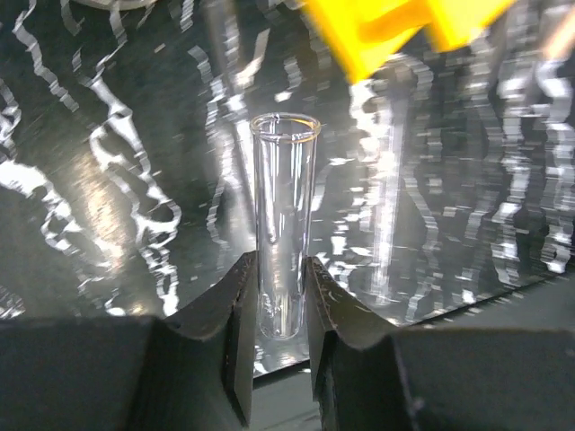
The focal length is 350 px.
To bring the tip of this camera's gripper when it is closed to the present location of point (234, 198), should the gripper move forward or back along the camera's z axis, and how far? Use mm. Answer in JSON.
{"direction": "forward", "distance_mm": 79}

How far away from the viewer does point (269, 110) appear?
222 mm

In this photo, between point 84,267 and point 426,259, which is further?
point 426,259

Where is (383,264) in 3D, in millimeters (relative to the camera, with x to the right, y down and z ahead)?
(74, 36, 275)

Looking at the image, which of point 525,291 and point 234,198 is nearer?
point 234,198

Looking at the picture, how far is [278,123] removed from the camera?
12.1 cm

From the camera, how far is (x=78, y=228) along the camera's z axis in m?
0.204

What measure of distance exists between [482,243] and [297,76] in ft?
0.694

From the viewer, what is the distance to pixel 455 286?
0.994 feet

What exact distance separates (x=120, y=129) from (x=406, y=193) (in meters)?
0.200

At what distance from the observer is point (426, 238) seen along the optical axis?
0.282m

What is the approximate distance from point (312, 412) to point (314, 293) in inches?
9.06

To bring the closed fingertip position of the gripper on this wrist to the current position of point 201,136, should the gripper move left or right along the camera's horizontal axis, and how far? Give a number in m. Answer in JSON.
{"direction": "left", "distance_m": 0.051}

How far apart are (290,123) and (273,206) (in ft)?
0.106

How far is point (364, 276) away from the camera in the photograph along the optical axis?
272 millimetres

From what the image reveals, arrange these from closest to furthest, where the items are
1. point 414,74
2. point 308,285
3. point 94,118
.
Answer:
point 308,285 < point 94,118 < point 414,74

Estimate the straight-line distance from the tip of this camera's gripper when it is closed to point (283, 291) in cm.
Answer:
1.7

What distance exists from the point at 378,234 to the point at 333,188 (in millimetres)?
54

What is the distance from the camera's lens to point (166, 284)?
0.227 m

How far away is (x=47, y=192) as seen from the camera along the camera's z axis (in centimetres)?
19.5

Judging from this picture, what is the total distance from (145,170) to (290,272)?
114 mm

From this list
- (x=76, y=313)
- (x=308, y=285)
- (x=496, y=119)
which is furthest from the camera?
(x=496, y=119)

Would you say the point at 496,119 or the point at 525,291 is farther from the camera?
the point at 525,291

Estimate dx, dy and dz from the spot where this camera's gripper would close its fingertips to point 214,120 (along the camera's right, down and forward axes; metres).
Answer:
(-0.043, -0.079, 0.064)

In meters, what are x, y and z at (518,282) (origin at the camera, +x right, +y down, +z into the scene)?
(0.216, 0.060, 0.326)

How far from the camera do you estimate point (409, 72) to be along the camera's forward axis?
0.802ft

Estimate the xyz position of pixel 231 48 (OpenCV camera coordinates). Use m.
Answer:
(-0.034, -0.101, 0.207)
